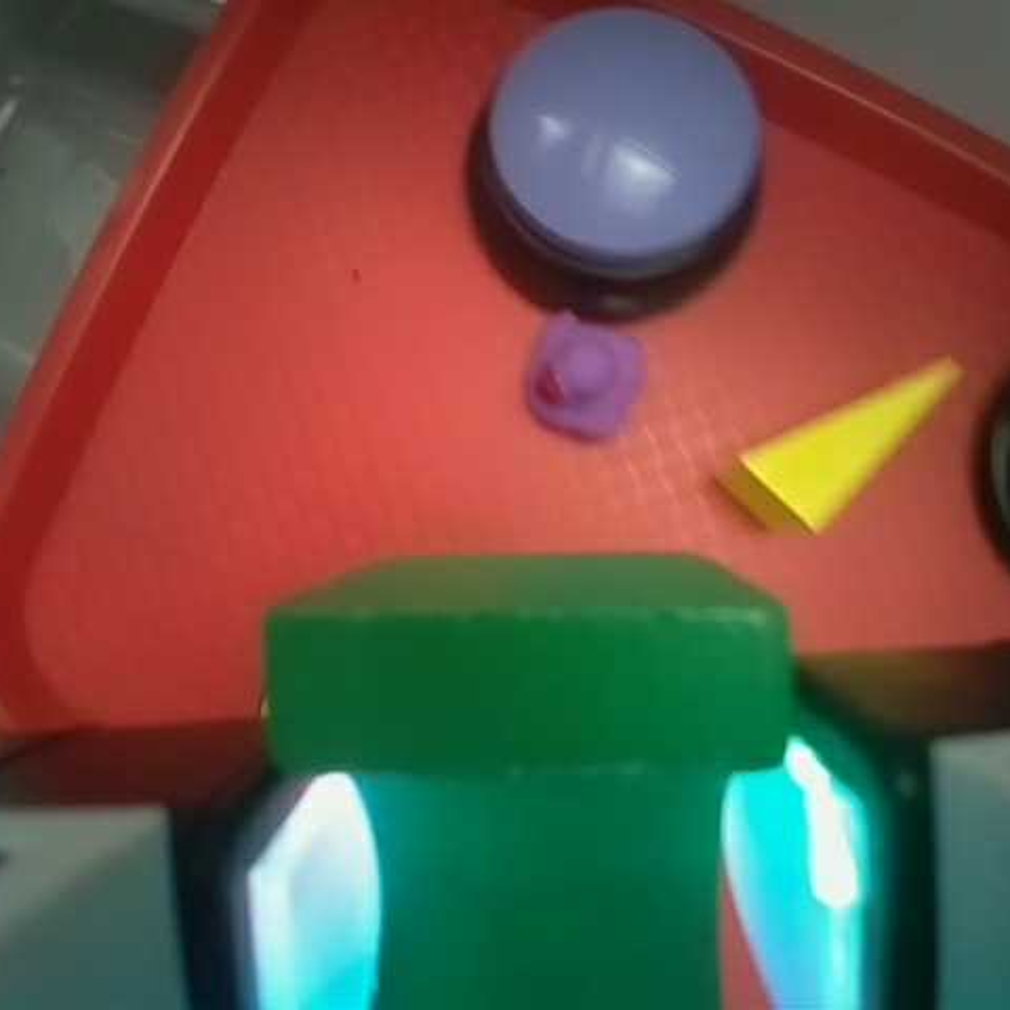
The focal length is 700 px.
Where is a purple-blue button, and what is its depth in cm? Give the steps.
Location: (625, 131)
Endpoints: (528, 43), (716, 231)
Size in pixels = sqrt((716 - 528)**2 + (231 - 43)**2) = 266 px
Physical size ~ 7.0 cm
Distance = focal length * physical size / size in pixels = 700 * 7.0 / 266 = 18.4 cm
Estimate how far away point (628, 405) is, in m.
0.193
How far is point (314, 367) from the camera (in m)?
0.207
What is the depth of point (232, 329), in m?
0.208
